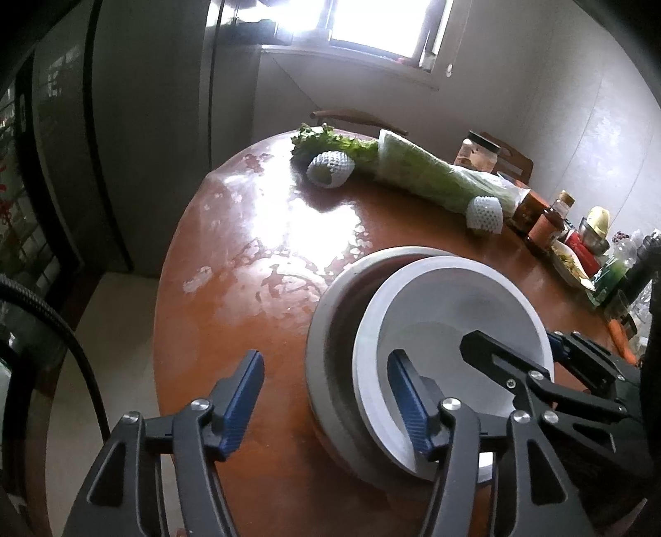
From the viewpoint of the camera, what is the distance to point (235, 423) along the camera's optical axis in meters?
0.074

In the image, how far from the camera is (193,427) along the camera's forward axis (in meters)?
0.061

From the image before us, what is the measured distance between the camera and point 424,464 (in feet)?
0.224

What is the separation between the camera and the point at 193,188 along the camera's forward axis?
70.8 cm

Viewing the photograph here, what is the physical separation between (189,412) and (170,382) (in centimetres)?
9.7

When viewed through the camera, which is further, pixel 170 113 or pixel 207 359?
pixel 170 113

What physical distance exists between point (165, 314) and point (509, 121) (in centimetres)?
177.9

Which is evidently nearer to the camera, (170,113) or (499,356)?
(499,356)

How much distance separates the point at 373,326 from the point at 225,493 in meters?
0.131

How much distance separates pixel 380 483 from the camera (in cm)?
7.3

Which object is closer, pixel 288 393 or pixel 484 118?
pixel 288 393

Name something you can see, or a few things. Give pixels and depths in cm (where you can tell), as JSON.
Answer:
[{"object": "larger grey bowl", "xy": [331, 331], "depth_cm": 11.5}, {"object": "clear bag", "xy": [430, 174]}]

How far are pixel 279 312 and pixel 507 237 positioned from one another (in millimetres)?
455

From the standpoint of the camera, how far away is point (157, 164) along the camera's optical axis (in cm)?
61.6

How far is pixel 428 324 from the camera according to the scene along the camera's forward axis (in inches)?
5.70

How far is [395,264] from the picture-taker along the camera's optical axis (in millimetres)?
140

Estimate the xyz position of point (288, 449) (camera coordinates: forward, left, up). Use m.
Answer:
(0.132, 0.024, -0.099)

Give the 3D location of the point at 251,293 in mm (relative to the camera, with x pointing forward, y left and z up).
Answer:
(201, 62, -4)
